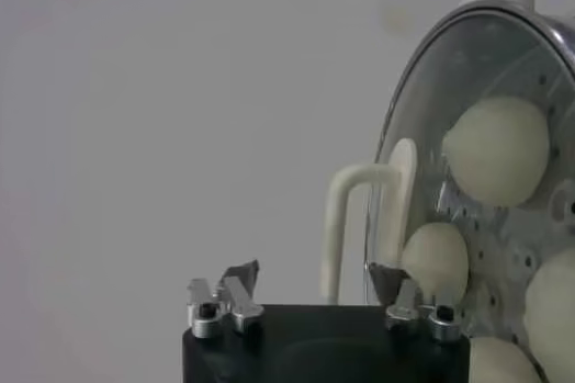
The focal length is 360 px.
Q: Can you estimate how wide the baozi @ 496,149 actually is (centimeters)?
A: 6.5 cm
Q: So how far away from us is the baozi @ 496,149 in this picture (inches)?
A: 9.3 in
